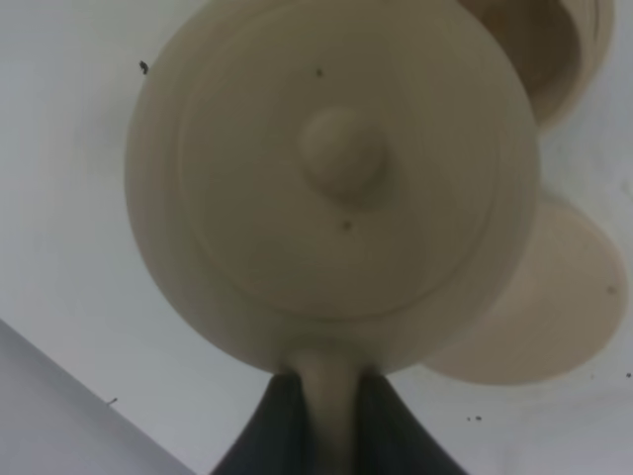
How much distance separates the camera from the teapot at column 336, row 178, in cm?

14.4 cm or so.

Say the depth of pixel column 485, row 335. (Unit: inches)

10.5 in, roughly.

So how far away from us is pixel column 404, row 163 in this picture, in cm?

About 14.4 cm from the camera.

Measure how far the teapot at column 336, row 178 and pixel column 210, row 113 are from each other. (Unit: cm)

Straight line: 3.4 cm.

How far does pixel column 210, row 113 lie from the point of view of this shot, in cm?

The depth is 14.2 cm.

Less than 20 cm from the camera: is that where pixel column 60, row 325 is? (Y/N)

N.

